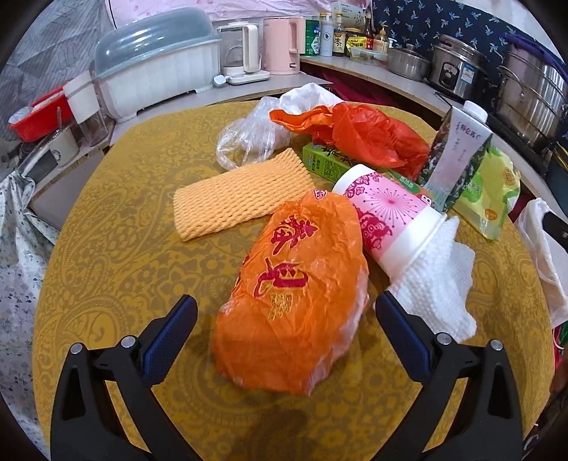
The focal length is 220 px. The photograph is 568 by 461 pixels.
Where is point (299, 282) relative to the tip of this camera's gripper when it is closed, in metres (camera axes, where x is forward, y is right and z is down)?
(-0.014, 0.008, -0.006)

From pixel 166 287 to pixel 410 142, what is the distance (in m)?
0.283

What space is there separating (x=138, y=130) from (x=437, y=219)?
1.573ft

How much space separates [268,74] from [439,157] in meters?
0.635

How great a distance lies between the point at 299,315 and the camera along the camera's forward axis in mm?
104

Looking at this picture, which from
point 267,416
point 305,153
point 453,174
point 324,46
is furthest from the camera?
point 324,46

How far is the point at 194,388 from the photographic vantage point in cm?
10.5

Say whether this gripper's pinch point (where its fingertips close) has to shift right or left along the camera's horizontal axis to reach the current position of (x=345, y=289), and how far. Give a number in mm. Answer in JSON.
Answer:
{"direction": "right", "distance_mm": 31}

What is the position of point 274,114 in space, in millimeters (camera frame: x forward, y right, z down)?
(200, -11, -118)

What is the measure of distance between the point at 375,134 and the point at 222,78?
0.604m

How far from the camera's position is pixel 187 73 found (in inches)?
18.13

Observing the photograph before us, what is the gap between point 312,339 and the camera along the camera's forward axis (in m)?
0.095

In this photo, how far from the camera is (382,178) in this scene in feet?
0.549

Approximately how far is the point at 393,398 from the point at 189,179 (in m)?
0.278

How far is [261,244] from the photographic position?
153 millimetres

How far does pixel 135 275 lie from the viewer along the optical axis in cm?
15.2

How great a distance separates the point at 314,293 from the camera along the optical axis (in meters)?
0.108

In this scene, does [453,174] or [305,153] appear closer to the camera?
[453,174]

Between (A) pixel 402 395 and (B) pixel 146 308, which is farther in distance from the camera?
(B) pixel 146 308

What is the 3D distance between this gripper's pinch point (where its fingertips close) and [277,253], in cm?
2.2

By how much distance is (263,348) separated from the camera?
99 millimetres

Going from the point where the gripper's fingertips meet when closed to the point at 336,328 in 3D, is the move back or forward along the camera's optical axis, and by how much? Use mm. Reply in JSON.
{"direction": "back", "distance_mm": 34}

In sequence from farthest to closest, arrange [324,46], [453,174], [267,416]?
[324,46], [453,174], [267,416]

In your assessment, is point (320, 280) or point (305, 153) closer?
point (320, 280)

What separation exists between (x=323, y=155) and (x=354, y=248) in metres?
0.130

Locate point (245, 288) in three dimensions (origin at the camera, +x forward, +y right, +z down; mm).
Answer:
(132, -25, 36)

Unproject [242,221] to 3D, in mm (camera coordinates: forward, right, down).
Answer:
(183, -36, -7)
